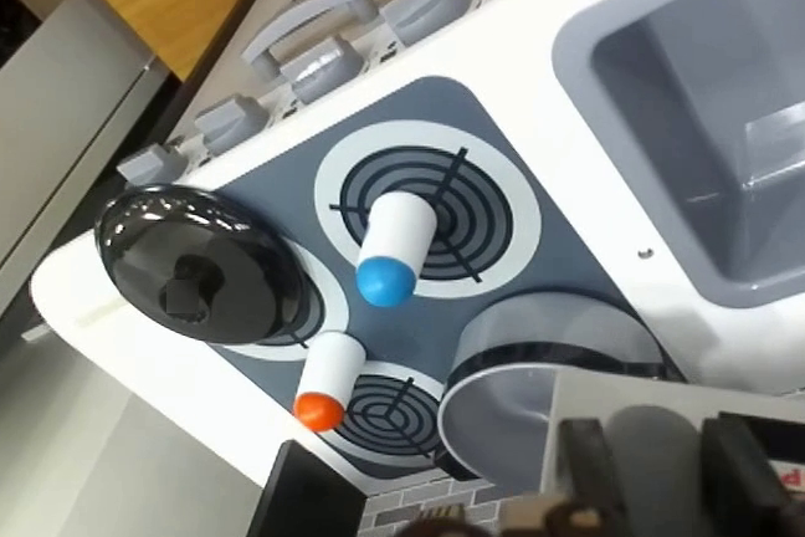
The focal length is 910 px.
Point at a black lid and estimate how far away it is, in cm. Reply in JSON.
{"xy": [203, 269], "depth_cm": 51.0}
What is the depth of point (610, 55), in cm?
40.4
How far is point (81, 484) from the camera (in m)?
0.847
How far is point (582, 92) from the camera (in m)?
0.403
